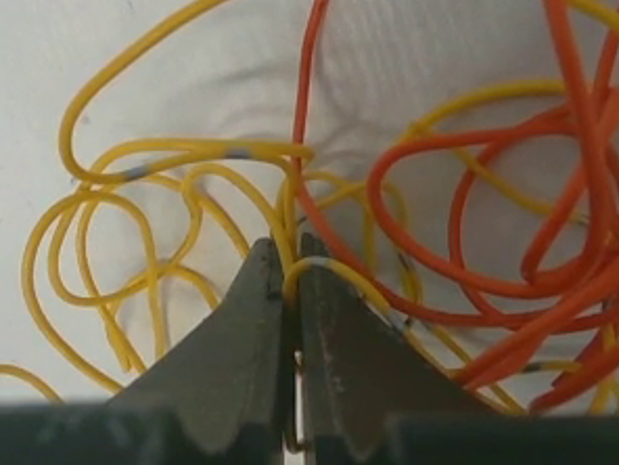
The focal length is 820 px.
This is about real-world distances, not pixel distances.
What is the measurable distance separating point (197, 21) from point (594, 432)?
0.149 meters

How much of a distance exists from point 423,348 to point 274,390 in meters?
0.079

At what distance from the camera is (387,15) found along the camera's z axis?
0.472 feet

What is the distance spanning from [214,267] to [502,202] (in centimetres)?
7.1

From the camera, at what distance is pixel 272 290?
115 mm

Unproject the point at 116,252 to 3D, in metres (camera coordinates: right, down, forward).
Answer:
(-0.050, 0.004, 0.203)

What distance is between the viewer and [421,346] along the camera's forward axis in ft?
0.512

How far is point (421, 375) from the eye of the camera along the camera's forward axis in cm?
8.4

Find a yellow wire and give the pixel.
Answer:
[297, 264]

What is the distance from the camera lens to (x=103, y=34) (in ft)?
0.590

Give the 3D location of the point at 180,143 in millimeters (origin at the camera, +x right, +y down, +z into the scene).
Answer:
(-29, -20, 176)

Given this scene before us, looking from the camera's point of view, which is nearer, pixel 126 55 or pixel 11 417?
pixel 11 417

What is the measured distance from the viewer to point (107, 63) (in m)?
0.182

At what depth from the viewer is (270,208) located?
0.551 feet

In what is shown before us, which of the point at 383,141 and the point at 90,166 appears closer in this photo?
the point at 383,141

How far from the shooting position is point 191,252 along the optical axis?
0.621 ft

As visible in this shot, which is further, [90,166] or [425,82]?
[90,166]

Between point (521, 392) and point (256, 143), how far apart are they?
0.072 m
